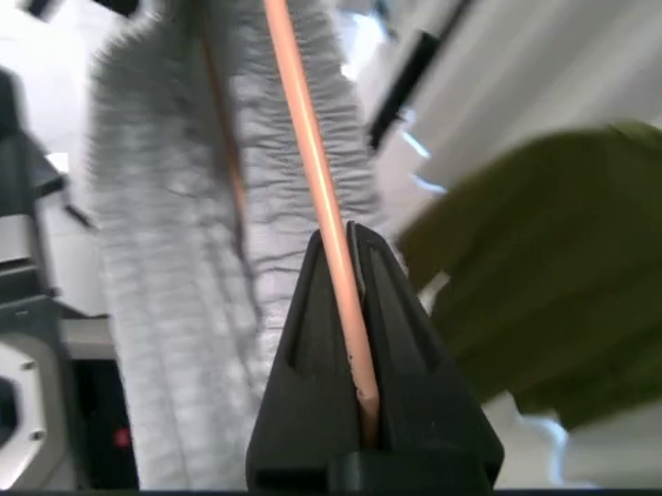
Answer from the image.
Q: Let me check the distance from the surface at (544, 470) to the surface at (573, 81). (Unit: feet) No need to be exact.
A: 3
Q: For the surface at (573, 81) and the surface at (483, 112), whose distance to the camera is larger?
A: surface at (483, 112)
Q: what is distance of the surface at (430, 160) to the camera
(Unit: feet) No need to be exact.
A: 5
Q: What is the true 3D distance from the surface at (7, 309) to the surface at (436, 22)? (Unit: feet) No need to be exact.
A: 2
